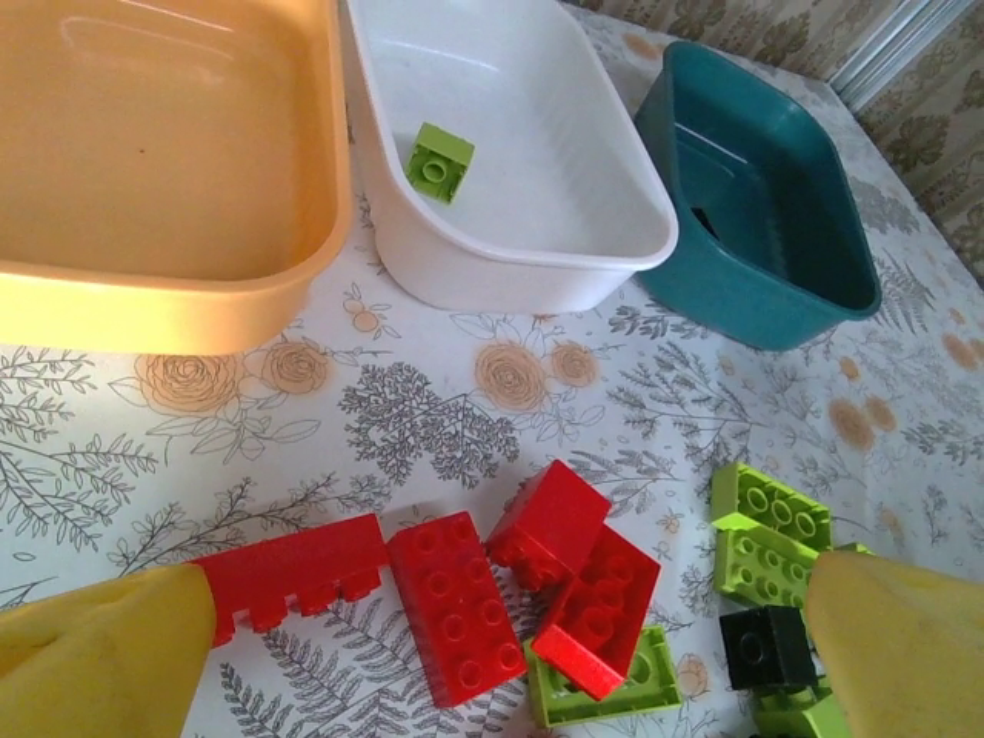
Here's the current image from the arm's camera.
Which way must the camera pan, right or left, for the orange tray located at [154, 139] to arrive at the middle of the frame? Answer: left
A vertical line starts at the photo's centre and slides sideways. To cross the orange tray located at [154, 139] before reaching a side edge, which way should it slide, left or right? Answer: left
